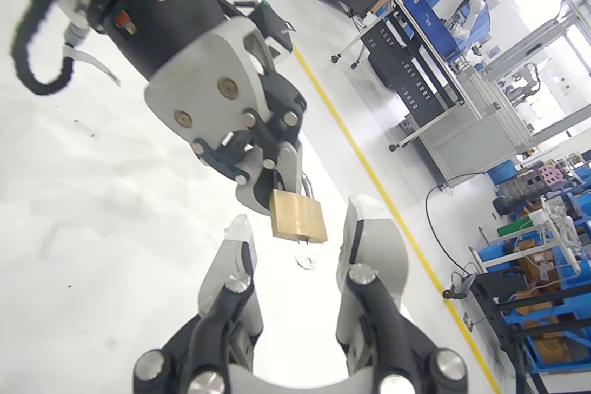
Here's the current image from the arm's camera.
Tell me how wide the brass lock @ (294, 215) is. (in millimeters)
38mm
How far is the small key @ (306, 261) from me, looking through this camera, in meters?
0.382m
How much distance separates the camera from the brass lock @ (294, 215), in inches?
6.4in
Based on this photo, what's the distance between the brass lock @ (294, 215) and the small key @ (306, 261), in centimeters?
22.9cm
